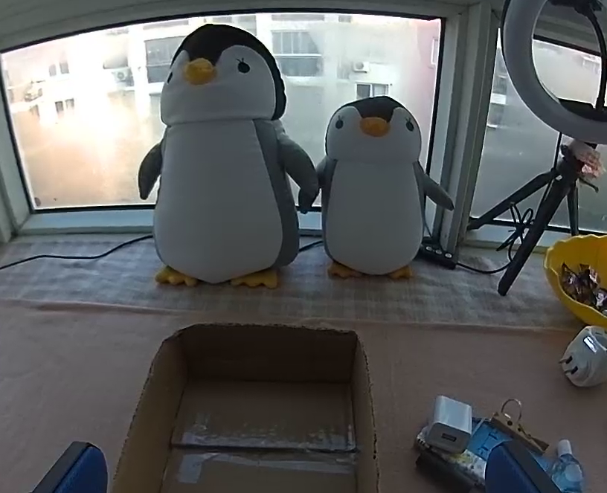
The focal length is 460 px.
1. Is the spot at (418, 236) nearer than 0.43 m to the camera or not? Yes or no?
no
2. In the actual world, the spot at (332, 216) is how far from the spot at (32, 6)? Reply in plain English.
The direct distance between the spot at (332, 216) and the spot at (32, 6) works out to 0.478 m.
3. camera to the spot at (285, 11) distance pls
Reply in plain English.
The camera is separated from the spot at (285, 11) by 0.508 m.
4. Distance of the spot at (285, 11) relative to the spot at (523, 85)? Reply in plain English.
The spot at (285, 11) lies at a distance from the spot at (523, 85) of about 0.287 m.
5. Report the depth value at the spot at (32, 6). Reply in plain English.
The distance between the camera and the spot at (32, 6) comes out to 0.453 m.
